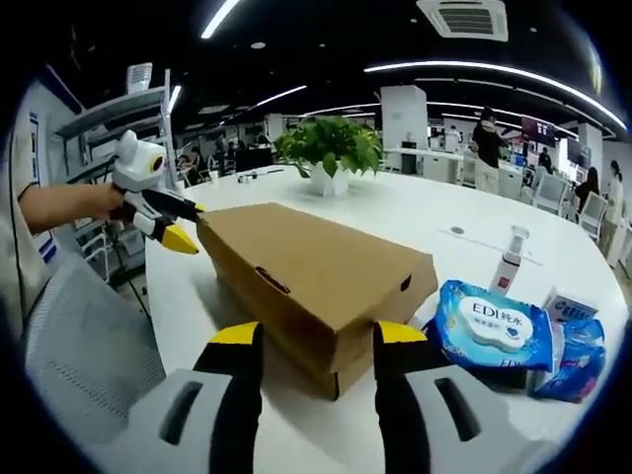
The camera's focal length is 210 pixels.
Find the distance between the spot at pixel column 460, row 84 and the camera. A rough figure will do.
3.1 m

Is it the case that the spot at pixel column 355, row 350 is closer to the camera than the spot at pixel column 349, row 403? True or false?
true

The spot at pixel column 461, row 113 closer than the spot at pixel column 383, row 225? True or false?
false

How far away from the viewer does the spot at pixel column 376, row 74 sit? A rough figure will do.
3.8 m

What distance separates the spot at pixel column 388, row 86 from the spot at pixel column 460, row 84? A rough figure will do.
2.0 m

